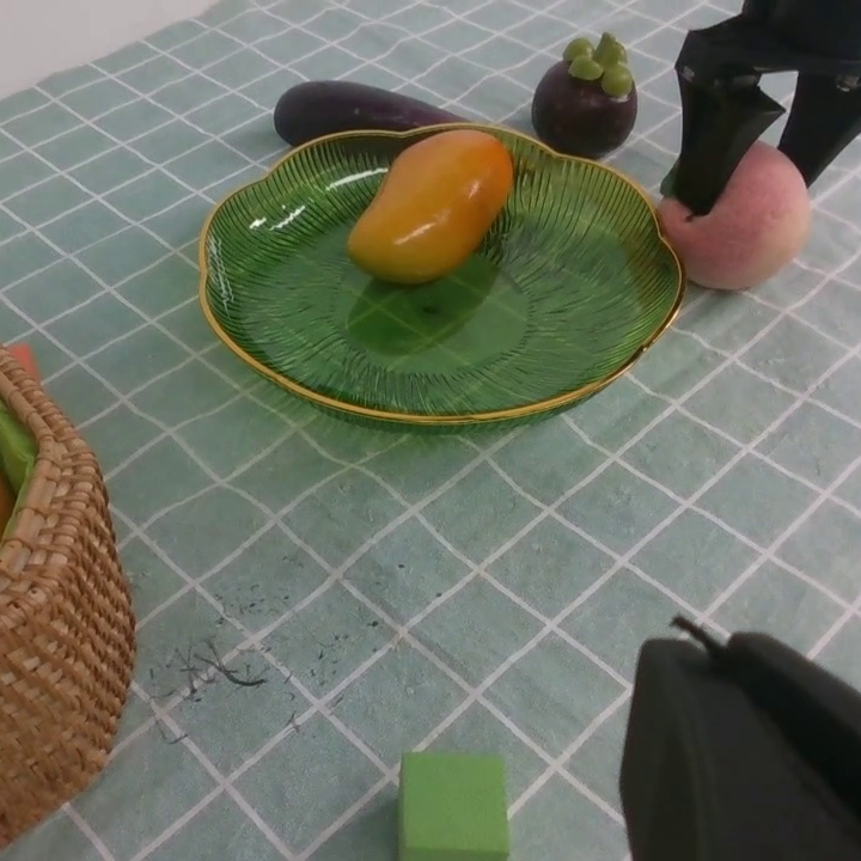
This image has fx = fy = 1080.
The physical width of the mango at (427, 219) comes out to 5.9 centimetres.
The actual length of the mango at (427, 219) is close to 9.4 centimetres.
